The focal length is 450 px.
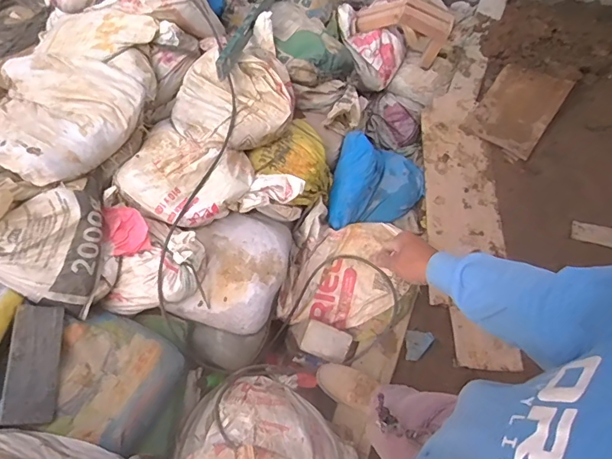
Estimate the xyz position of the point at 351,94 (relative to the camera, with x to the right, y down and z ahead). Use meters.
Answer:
(0.179, -0.530, 1.753)

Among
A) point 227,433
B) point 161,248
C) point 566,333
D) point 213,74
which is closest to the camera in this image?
point 566,333

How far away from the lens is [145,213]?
4.381 ft

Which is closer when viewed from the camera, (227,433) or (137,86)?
(227,433)

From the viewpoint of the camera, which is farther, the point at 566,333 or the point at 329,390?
the point at 329,390

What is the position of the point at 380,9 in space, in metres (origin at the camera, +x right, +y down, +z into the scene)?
(0.355, -1.047, 2.131)

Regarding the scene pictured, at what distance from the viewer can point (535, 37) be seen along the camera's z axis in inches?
94.12

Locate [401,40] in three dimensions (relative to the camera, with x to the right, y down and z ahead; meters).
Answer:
(0.463, -0.913, 2.160)

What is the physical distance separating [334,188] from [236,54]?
60.1 cm

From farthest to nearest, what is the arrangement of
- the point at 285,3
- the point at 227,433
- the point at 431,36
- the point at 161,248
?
1. the point at 431,36
2. the point at 285,3
3. the point at 161,248
4. the point at 227,433

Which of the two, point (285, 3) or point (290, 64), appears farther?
point (285, 3)

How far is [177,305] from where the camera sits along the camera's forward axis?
1338 mm

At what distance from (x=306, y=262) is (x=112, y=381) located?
754mm

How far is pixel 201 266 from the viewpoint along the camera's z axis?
137.5 cm

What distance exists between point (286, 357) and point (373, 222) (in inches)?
23.89

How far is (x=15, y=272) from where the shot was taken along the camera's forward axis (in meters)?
1.156

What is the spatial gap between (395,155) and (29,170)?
4.398 feet

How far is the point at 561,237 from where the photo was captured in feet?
5.750

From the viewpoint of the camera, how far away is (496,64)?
2.318 m

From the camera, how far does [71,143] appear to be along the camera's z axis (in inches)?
48.50

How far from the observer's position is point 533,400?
11.27 inches

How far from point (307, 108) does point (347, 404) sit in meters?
1.082

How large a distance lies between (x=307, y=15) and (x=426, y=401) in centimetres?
161.5
